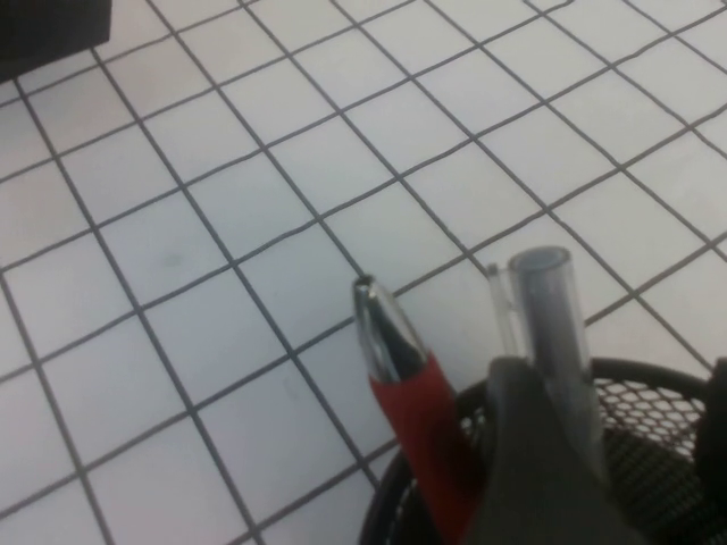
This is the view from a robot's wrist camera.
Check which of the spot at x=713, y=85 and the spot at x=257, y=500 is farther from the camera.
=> The spot at x=713, y=85.
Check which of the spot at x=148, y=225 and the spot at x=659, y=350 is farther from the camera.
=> The spot at x=148, y=225.
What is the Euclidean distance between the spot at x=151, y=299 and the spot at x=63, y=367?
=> 3.9 cm.
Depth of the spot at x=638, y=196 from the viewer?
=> 27.9 cm.
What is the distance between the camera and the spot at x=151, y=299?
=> 26.4 cm.
